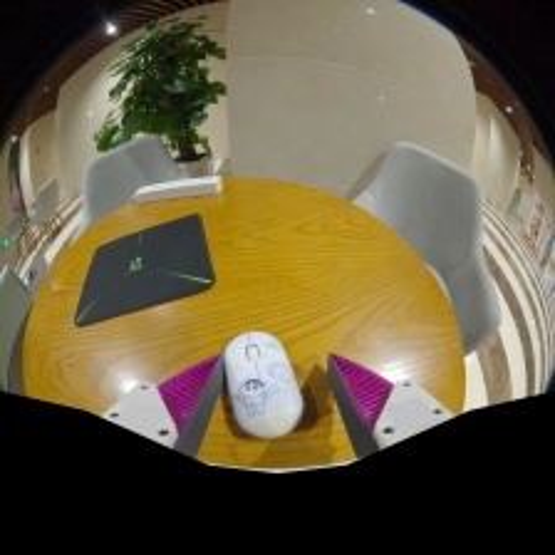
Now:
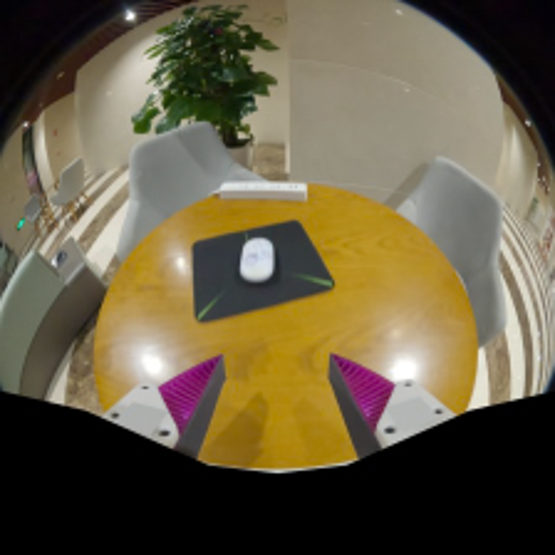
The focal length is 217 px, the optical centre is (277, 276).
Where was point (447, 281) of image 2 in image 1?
[404, 268]
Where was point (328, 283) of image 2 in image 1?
[206, 281]
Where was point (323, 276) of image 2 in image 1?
[202, 273]
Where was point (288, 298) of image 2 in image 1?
[155, 300]
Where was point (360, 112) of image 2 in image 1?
[303, 103]
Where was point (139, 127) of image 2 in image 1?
[102, 145]
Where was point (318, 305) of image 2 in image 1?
[187, 309]
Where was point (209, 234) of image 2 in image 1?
[112, 238]
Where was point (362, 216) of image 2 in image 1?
[283, 202]
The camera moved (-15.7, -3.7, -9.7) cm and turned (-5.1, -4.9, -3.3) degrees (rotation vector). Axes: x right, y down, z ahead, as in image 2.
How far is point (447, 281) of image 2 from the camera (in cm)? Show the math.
Same point in image 1: (404, 268)
Lens distortion: too large to triangulate
Depth ≈ 37.8 cm
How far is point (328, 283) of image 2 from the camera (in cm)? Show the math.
Same point in image 1: (206, 281)
Lens distortion: small
Without the rotation = (206, 281) rotated by (5.1, 4.9, 3.3) degrees = (226, 258)
Disparity in x = 226 - 328 = -102 px
Pixels from centre = 226 - 277 = -51 px
Depth = (focal length * move right - pixels from centre * move ahead) / disparity = (217 * (-15.7) - (-51) * (-9.7)) / (-102) = (-3406.9 - 494.7) / (-102) = -3901.6 / (-102) = 38.3 cm
